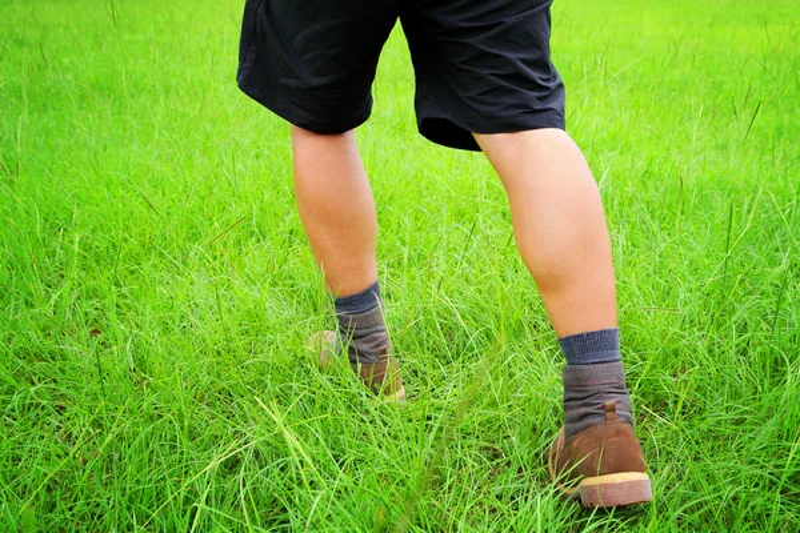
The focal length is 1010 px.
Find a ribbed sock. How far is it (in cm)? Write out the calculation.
Pixel: (594, 380)
Endpoints: (591, 425), (595, 332)
Apparent size = √((595 - 591)² + (425 - 332)²) = 93 px
Physical size ≈ 10.4 cm
Depth = focal length · physical size / apparent size = 1010 · 10.4 / 93 = 112.9 cm
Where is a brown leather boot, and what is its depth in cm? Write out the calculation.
Pixel: (602, 464)
Endpoints: (551, 447), (650, 481)
Apparent size = √((650 - 551)² + (481 - 447)²) = 105 px
Physical size ≈ 11.4 cm
Depth = focal length · physical size / apparent size = 1010 · 11.4 / 105 = 109.7 cm
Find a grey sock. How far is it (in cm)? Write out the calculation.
Pixel: (363, 324)
Endpoints: (359, 292), (367, 363)
Apparent size = √((367 - 359)² + (363 - 292)²) = 71 px
Physical size ≈ 9.4 cm
Depth = focal length · physical size / apparent size = 1010 · 9.4 / 71 = 133.7 cm
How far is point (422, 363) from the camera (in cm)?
141.3
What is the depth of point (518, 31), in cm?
109.4
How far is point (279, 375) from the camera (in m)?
1.334
